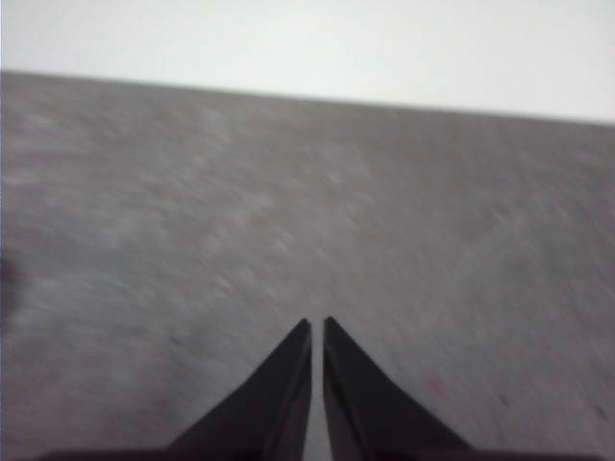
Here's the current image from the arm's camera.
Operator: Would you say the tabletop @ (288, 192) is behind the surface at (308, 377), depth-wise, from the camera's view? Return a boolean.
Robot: True
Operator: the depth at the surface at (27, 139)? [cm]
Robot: Around 51.7 centimeters.
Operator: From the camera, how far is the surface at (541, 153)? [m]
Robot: Looks like 0.541 meters.
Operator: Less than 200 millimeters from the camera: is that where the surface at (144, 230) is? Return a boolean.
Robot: False
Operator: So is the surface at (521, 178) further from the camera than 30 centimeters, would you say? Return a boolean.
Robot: True
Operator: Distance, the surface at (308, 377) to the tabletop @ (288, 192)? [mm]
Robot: approx 336 millimeters
